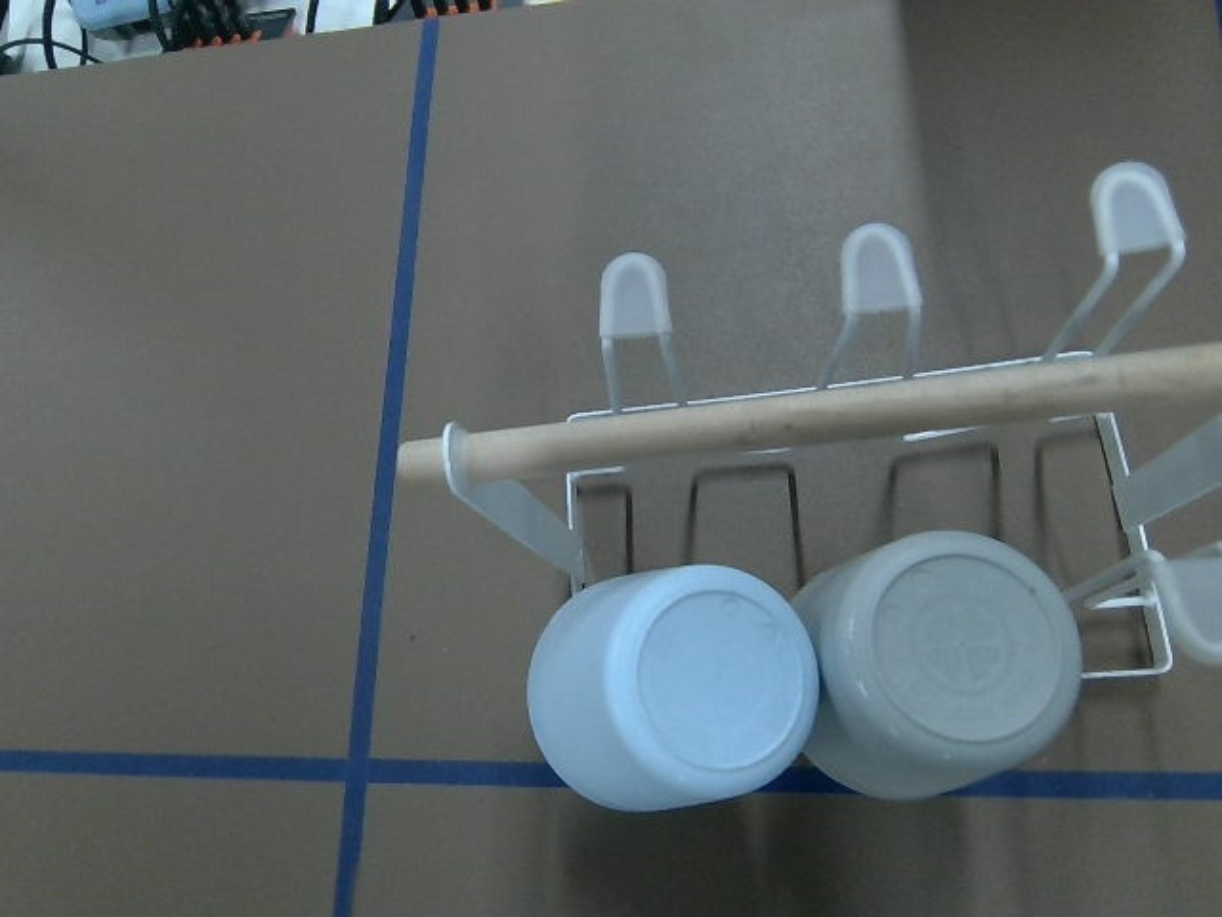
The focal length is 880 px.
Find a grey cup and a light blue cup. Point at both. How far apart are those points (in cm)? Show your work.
Grey cup: at (942, 663), depth ≈ 20.7 cm
Light blue cup: at (671, 688), depth ≈ 21.6 cm
Offset across the image ≈ 6.4 cm
Depth offset = 21.6 − 20.7 = 0.9 cm
Straight-line distance = √(offset across the image² + depth offset²) = √(6.4² + 0.9²) = 6.5 cm
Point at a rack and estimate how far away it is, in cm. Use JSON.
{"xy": [804, 426], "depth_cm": 21.3}
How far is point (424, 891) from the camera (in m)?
0.37
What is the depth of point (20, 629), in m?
0.43
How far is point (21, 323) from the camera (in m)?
0.49
